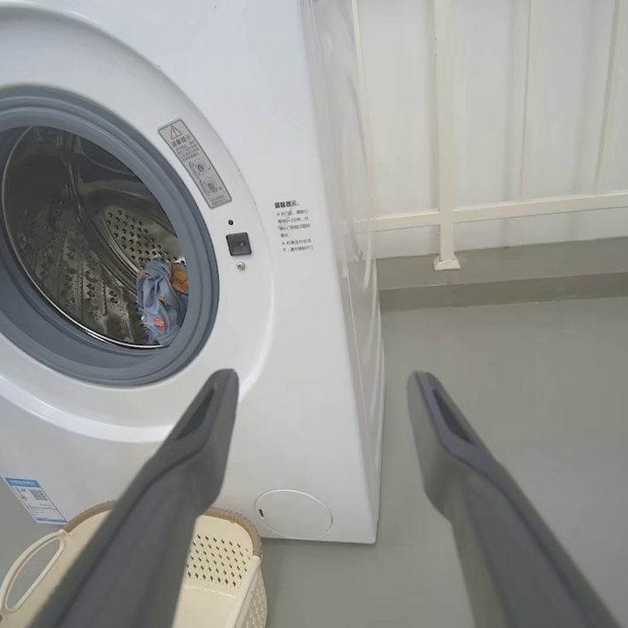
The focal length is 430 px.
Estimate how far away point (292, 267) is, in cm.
39.0
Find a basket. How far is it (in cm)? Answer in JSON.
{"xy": [223, 548], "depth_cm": 52.4}
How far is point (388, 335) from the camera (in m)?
1.036
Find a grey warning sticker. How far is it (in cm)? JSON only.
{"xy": [176, 133], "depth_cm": 36.6}
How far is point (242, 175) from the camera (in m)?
0.371
